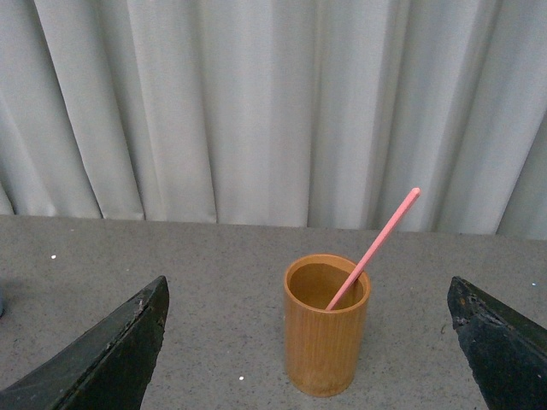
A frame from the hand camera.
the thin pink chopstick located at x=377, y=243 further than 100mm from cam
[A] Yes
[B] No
A
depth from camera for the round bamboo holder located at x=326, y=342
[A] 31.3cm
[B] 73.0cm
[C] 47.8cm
A
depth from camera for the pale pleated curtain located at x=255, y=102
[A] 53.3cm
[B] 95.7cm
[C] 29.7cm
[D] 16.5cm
A
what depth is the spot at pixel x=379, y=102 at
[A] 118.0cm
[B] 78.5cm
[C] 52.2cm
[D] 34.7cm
C
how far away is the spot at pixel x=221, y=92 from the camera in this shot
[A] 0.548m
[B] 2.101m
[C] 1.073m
A
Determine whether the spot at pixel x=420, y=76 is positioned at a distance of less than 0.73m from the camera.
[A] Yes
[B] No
A
